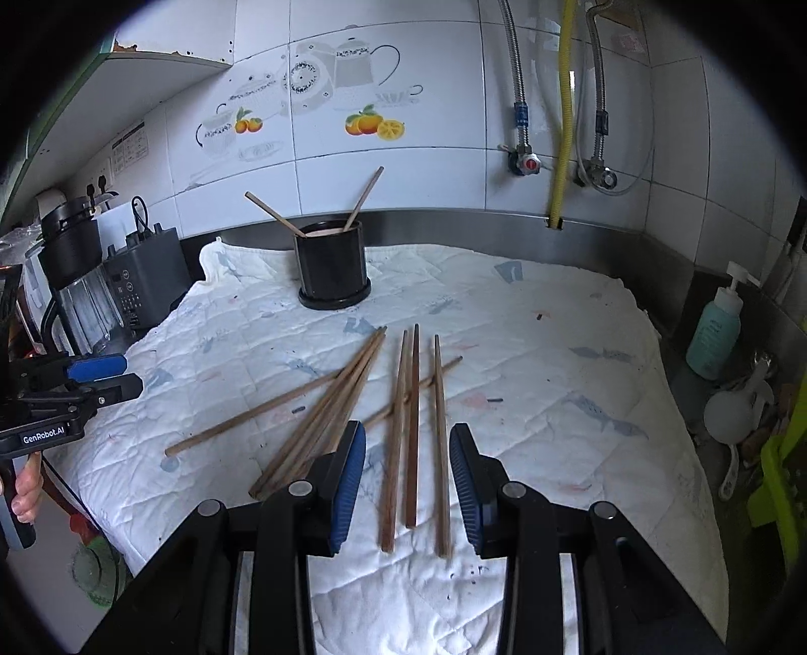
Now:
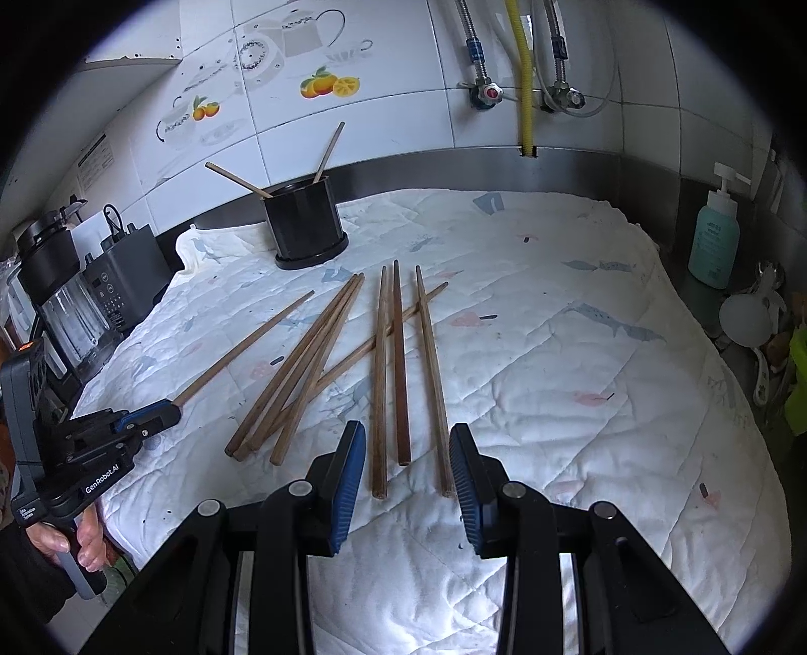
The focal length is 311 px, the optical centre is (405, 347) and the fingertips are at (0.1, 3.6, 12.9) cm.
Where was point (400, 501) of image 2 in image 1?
[403, 557]
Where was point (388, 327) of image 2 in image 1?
[405, 396]
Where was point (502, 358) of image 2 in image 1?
[501, 443]
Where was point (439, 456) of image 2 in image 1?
[440, 522]
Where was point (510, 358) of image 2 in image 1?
[508, 444]
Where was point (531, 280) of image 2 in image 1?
[538, 365]
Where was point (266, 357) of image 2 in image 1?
[287, 404]
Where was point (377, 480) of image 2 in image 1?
[386, 538]
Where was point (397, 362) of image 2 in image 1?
[411, 433]
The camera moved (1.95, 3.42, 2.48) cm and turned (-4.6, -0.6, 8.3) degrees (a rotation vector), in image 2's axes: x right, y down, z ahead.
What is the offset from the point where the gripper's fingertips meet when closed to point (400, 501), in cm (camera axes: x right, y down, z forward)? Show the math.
Same point in image 1: (403, 557)
Lens distortion: too large to triangulate
Depth ≈ 13.0 cm
Right of the camera ≈ -0.2 cm
Down from the camera ≈ 7.1 cm
From the fingertips = (right, down, depth) − fingertips = (-0.2, 7.1, 13.0) − (0.1, 3.6, 12.9) = (-0.3, 3.5, 0.1) cm
Between the fingers? no
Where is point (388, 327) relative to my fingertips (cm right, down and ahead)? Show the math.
Same point in image 1: (405, 396)
Lens distortion: small
With the camera's turn undone = (405, 396) rotated by (4.6, 0.6, -8.3) degrees = (413, 370)
Disparity in y = 370 − 327 = 43 px
Pixels from centre = 370 − 347 = 23 px
Depth = (focal length × move down − pixels from centre × move ahead) ÷ disparity = (311 × 3.42 − 23 × 2.48) ÷ 43 = (1063.62 − 57.04) ÷ 43 = 1006.58 ÷ 43 = 23.4 cm
Right of the camera = (x − centre x) × depth ÷ focal length = (388 − 405) × 23.4 ÷ 311 = -1.3 cm
Down from the camera = (y − centre y) × depth ÷ focal length = (327 − 347) × 23.4 ÷ 311 = -1.5 cm
From the fingertips = (right, down, depth) − fingertips = (-1.3, -1.5, 23.4) − (0.1, 3.6, 12.9) = (-1.4, -5.1, 10.5) cm
Between the fingers? no
